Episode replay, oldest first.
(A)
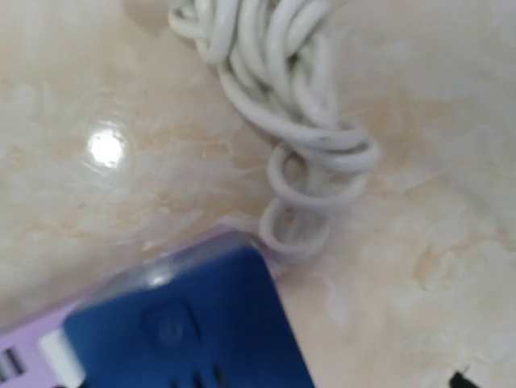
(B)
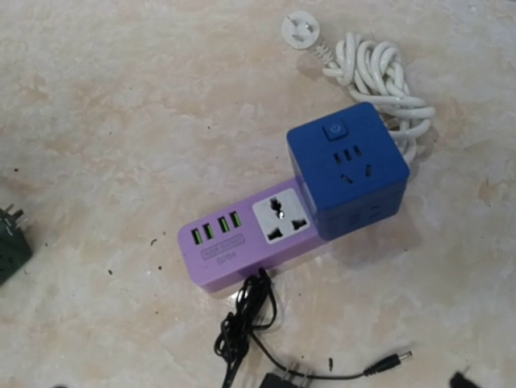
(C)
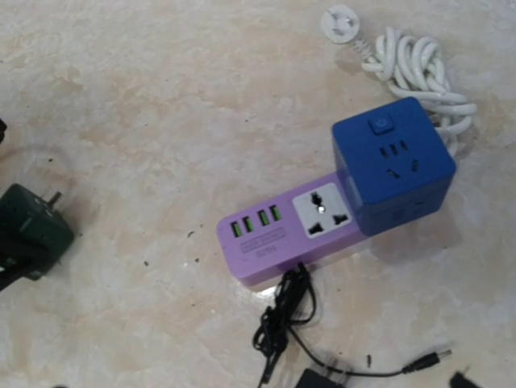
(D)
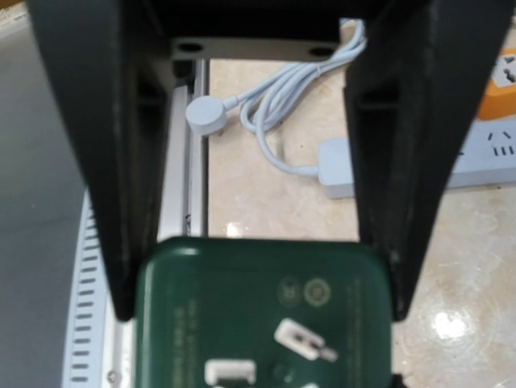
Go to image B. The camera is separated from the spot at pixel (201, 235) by 30 centimeters.
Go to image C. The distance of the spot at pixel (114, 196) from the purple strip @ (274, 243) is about 17 centimeters.
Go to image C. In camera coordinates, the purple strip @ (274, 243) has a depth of 29 centimeters.
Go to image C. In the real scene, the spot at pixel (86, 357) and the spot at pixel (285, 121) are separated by 27 centimeters, point to point.
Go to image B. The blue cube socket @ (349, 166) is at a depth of 24 centimeters.
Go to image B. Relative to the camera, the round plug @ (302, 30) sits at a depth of 34 centimeters.
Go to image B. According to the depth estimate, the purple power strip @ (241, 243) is 29 centimeters from the camera.
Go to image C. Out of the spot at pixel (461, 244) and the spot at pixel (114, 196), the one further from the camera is the spot at pixel (114, 196).
